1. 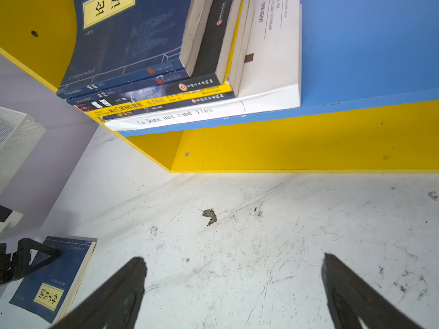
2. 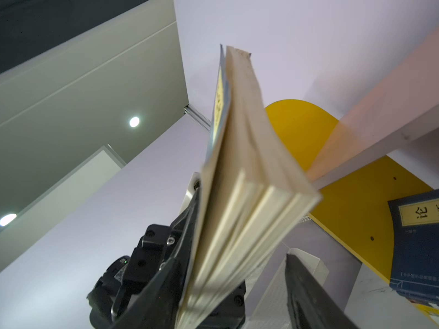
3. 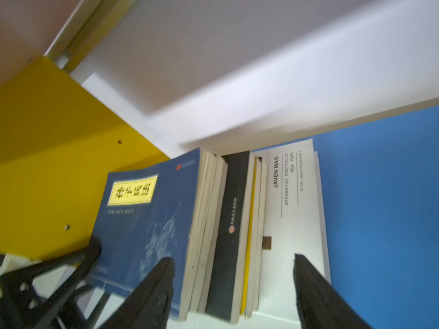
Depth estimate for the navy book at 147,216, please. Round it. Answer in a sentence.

Its depth is about 21 cm.

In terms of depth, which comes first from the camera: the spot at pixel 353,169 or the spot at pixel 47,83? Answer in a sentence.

The spot at pixel 353,169 is closer to the camera.

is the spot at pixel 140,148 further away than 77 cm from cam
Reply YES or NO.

NO

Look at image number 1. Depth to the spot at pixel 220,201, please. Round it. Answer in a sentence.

That's 33 cm.

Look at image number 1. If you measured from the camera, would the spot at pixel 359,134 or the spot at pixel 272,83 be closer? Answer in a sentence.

The spot at pixel 272,83 is closer.

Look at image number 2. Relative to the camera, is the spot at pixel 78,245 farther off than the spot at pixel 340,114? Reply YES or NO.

YES

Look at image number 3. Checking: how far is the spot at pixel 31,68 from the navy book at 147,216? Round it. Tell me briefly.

Estimated: 22 cm.

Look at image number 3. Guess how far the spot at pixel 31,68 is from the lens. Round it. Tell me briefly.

Depth: 23 cm.

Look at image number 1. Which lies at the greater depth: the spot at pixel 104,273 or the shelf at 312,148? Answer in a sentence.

The spot at pixel 104,273 lies farther out.

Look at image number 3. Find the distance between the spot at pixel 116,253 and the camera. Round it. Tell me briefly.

Close to 22 cm.

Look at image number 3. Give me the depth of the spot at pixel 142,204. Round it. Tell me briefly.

22 cm or so.

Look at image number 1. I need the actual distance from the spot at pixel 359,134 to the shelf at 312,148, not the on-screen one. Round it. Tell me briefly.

~7 cm

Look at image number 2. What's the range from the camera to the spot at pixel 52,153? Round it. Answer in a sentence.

I'd say 164 cm.

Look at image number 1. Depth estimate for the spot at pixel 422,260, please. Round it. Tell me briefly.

Around 19 cm.

